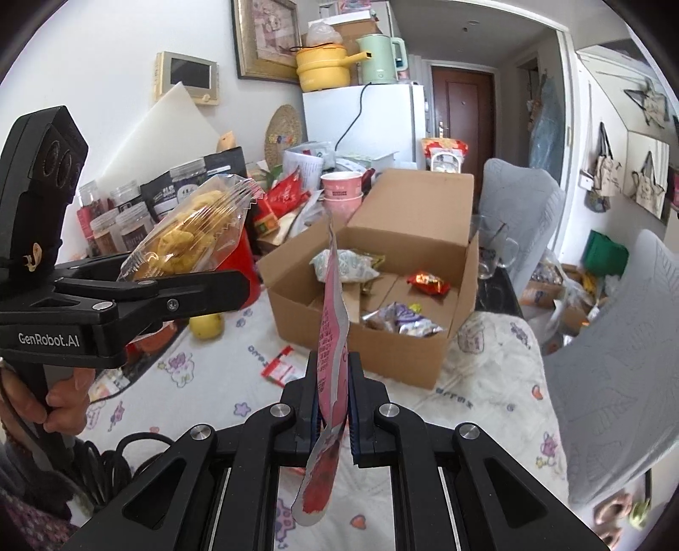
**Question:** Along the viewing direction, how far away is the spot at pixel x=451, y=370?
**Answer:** About 30.1 centimeters

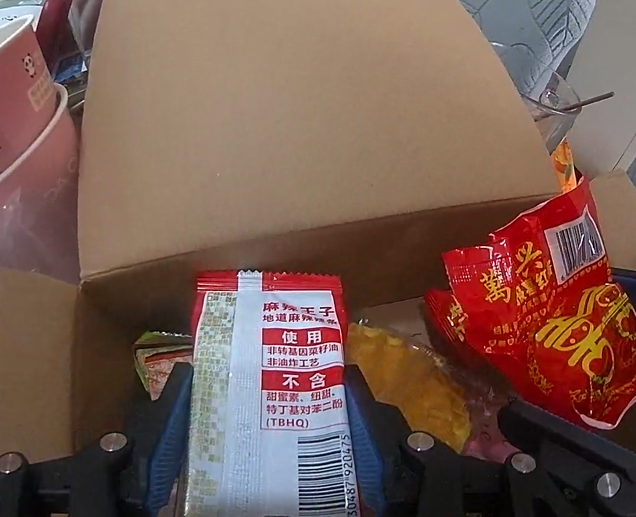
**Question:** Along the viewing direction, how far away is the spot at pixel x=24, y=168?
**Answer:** About 10.3 centimeters

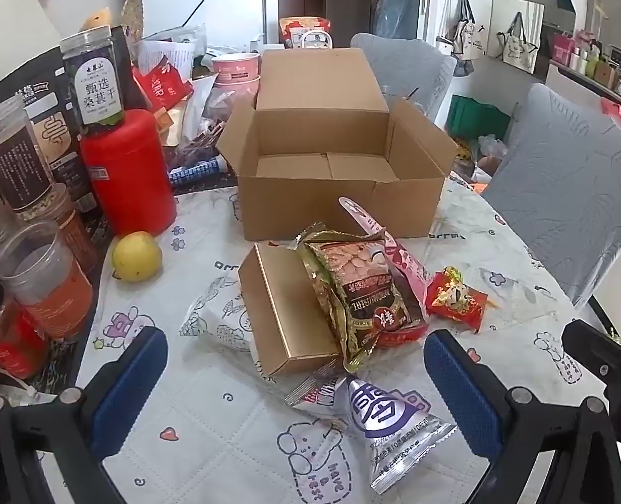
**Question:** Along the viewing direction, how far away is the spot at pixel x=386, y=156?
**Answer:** About 52.8 centimeters

